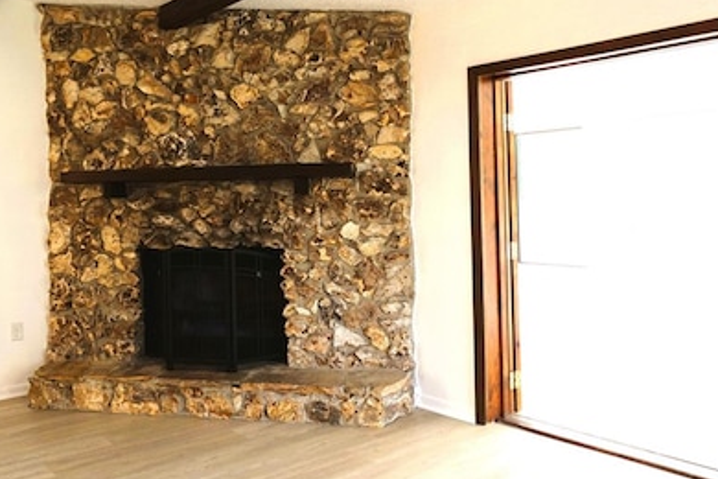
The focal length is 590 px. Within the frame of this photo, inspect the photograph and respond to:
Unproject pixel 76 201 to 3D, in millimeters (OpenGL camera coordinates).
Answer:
(-1852, 242, -3658)

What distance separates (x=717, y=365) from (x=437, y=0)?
3.31 meters

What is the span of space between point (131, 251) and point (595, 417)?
2.98 m

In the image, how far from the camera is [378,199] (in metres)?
3.67

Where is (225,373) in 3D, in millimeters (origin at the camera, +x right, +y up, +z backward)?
(-804, -788, -3527)

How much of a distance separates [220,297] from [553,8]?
2440 mm

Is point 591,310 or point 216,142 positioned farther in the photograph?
point 591,310

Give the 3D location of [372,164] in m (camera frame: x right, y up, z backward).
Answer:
(0.07, 0.46, -3.67)

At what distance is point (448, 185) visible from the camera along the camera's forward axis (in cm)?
357

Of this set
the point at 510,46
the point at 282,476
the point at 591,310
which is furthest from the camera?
the point at 591,310

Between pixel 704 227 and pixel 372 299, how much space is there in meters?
3.02

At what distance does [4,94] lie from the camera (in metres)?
3.44

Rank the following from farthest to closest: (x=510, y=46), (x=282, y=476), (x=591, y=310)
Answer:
1. (x=591, y=310)
2. (x=510, y=46)
3. (x=282, y=476)

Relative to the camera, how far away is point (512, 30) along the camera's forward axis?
10.6 ft

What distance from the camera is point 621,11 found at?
286cm

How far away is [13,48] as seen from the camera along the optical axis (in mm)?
3462

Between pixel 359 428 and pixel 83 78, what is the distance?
2734mm

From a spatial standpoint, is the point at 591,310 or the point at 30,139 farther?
the point at 591,310

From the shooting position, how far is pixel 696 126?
16.8 feet

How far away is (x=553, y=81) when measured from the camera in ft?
17.6

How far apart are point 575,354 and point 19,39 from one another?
15.6 feet

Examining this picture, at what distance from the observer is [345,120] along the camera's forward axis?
3.65 m

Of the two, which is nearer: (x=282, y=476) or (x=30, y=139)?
(x=282, y=476)
